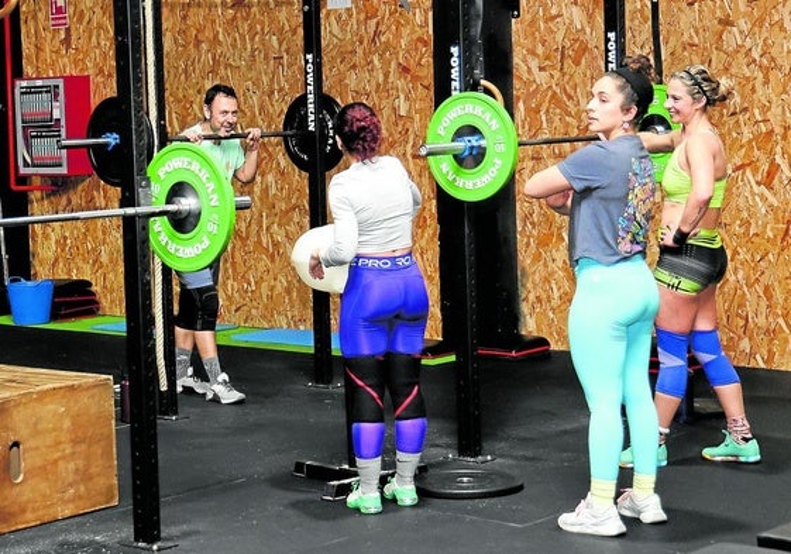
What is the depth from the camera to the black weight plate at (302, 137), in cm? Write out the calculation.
Edge pixels: (304, 92), (304, 172)
Physical span parallel to the image plane ~ 40.2 cm
Span in the image = 172 - 92 = 80 px
Focal length ~ 1510 px
Distance = focal length * physical span / span in the image = 1510 * 40.2 / 80 = 758.8 cm
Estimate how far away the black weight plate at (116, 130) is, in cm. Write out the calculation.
Edge pixels: (116, 95), (116, 187)
Physical span parallel to the image plane ~ 36.4 cm
Span in the image = 187 - 95 = 92 px
Distance = focal length * physical span / span in the image = 1510 * 36.4 / 92 = 597.4 cm
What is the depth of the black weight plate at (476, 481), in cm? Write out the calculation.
Edge pixels: (416, 483), (523, 483)
Physical span parallel to the image plane ~ 38.5 cm
Span in the image = 523 - 416 = 107 px
Distance = focal length * physical span / span in the image = 1510 * 38.5 / 107 = 543.3 cm
